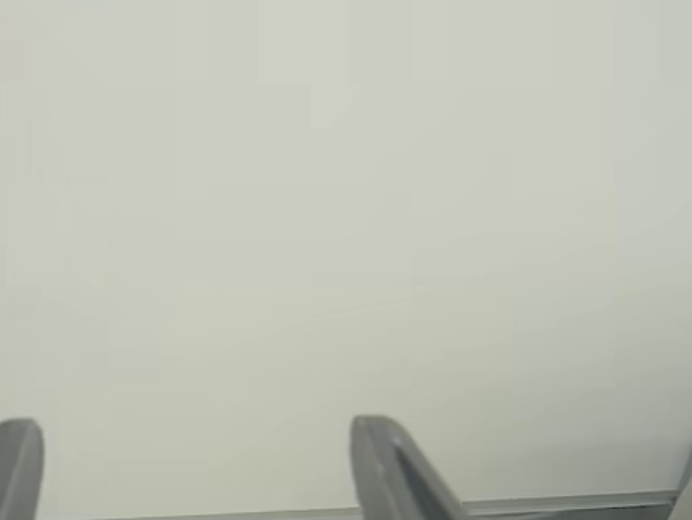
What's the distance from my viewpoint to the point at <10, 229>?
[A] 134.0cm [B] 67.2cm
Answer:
B
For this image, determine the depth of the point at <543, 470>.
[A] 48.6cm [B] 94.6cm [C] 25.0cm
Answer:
B
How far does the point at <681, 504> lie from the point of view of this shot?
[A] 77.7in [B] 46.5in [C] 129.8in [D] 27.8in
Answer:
D
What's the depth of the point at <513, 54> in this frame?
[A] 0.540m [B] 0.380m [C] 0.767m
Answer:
C
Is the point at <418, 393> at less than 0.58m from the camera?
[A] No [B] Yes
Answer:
A
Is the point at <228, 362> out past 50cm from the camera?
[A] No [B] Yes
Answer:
B
